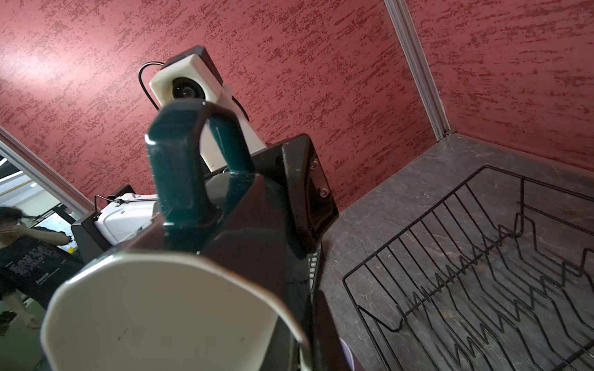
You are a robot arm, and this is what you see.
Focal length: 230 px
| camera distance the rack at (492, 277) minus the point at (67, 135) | -22.8 centimeters |
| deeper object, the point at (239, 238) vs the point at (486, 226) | the point at (486, 226) |
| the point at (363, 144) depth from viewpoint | 75.7 centimeters |
